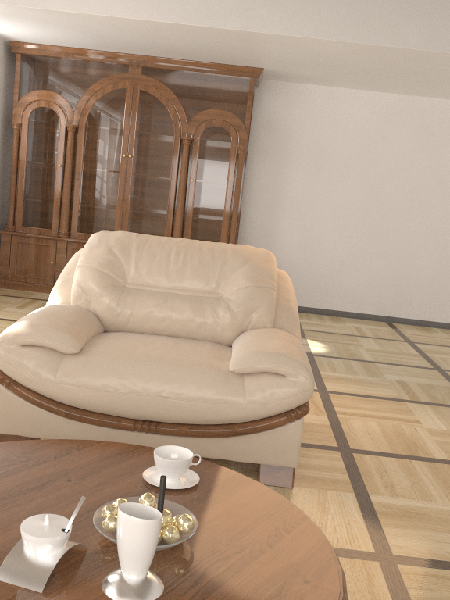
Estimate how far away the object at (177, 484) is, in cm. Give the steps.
Opposite edges: (142, 476), (199, 480)
Physical size ≈ 15.0 cm
Apparent size = √((199 − 142)² + (480 − 476)²) = 57 px
Focal length ≈ 690 px
Depth = focal length × physical size ÷ apparent size = 690 × 15.0 ÷ 57 = 181.6 cm
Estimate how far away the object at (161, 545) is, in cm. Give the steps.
Opposite edges: (92, 517), (198, 528)
Physical size ≈ 23.2 cm
Apparent size = √((198 − 92)² + (528 − 517)²) = 107 px
Depth = focal length × physical size ÷ apparent size = 690 × 23.2 ÷ 107 = 149.6 cm
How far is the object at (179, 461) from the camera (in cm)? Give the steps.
Opposite edges: (154, 461), (200, 461)
Physical size ≈ 11.9 cm
Apparent size = 200 − 154 = 46 px
Depth = focal length × physical size ÷ apparent size = 690 × 11.9 ÷ 46 = 178.5 cm
